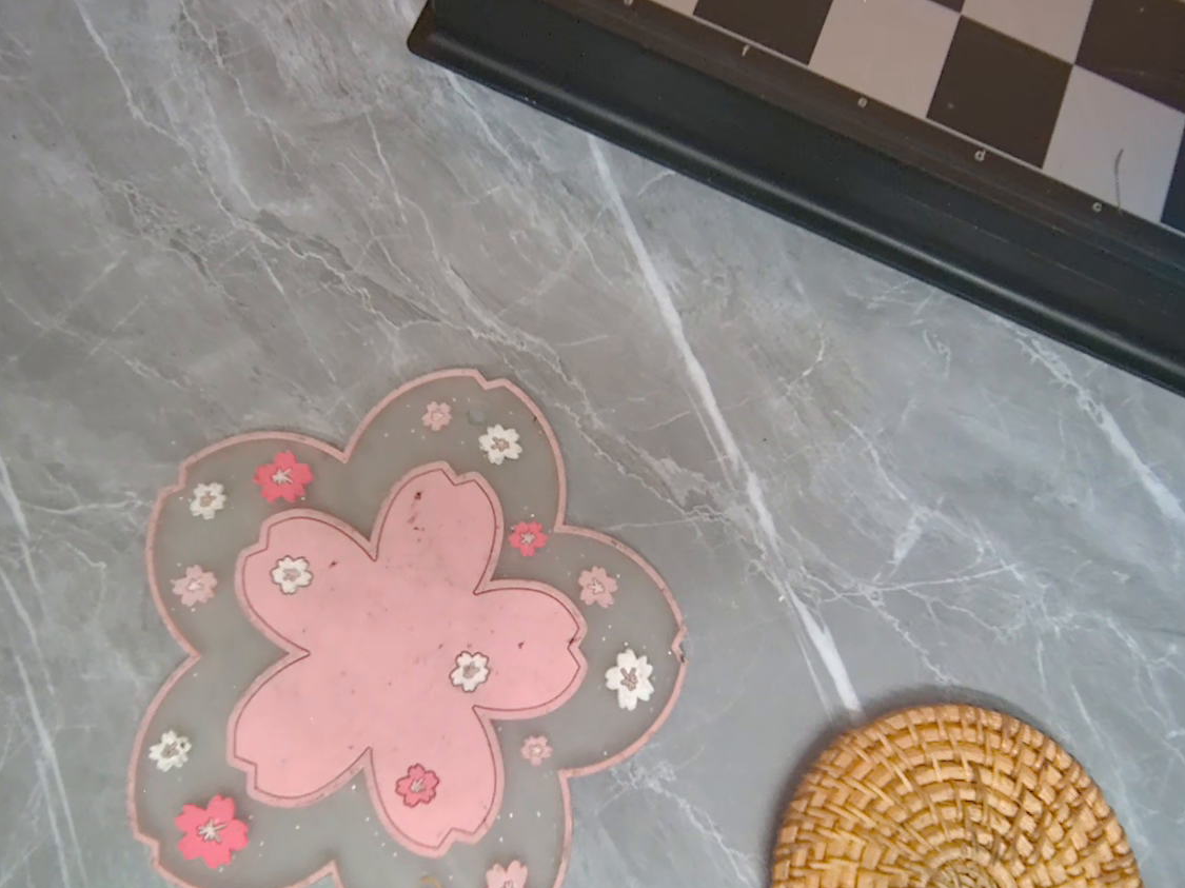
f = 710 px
Input: In the real world, how wide is the pink flower coaster at <405, 656> (centimeters)? Leave out the unit.
Output: 14.9
Input: How far is the rattan coaster at <1005, 833> to the pink flower coaster at <405, 656> (centimeters)? Leave out the unit.
Output: 17.5
Input: So how far away from us is the pink flower coaster at <405, 656> in this picture (centimeters)? Leave out the unit.
Output: 20.0
Input: What's the distance from my viewpoint to the rattan coaster at <1005, 833> (centimeters)? Leave out the unit.
Output: 19.9
